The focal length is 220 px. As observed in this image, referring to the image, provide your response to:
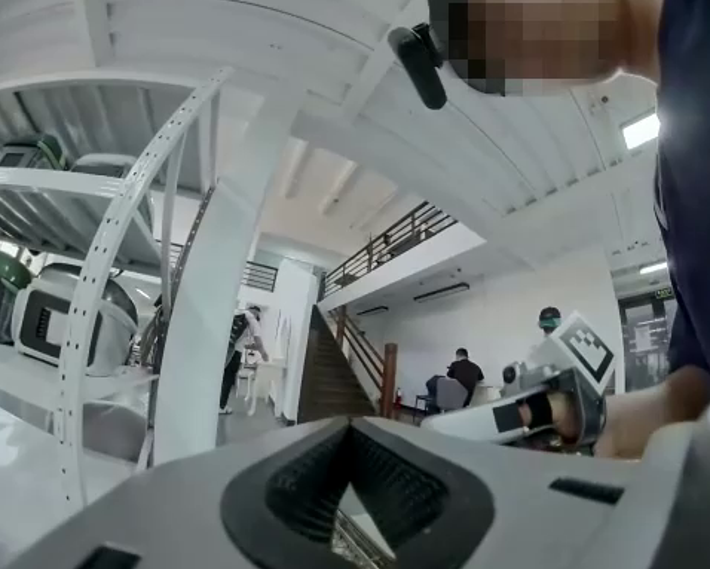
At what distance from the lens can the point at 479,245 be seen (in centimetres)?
255.8

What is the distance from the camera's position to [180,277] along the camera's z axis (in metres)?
0.762

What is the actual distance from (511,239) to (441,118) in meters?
1.705

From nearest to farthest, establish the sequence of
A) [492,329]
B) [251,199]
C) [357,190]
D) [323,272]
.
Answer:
[251,199] < [492,329] < [357,190] < [323,272]

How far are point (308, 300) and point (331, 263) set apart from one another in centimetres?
353.2

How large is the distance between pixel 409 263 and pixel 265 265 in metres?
4.150

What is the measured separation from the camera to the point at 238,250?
2.718ft

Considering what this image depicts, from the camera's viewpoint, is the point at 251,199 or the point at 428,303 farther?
the point at 428,303

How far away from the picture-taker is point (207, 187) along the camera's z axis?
0.900 metres

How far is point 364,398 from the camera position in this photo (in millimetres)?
3475

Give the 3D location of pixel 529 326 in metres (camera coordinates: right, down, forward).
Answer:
(2.522, 0.537, 2.727)

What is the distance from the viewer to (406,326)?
4.812 metres

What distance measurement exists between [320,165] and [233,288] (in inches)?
175.76

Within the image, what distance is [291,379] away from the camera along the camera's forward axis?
2714 mm

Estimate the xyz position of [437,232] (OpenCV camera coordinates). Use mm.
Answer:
(1334, -863, 3534)

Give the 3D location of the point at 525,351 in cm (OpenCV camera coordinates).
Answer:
(244.1, 89.3, 266.5)

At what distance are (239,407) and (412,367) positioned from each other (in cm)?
331.3

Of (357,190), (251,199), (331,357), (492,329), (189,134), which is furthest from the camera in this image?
(357,190)

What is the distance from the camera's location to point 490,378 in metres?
2.954

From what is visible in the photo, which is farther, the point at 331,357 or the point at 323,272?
the point at 323,272

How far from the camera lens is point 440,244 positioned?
3104 mm

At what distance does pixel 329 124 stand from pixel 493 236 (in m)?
2.002

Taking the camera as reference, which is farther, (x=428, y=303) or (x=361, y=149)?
(x=428, y=303)
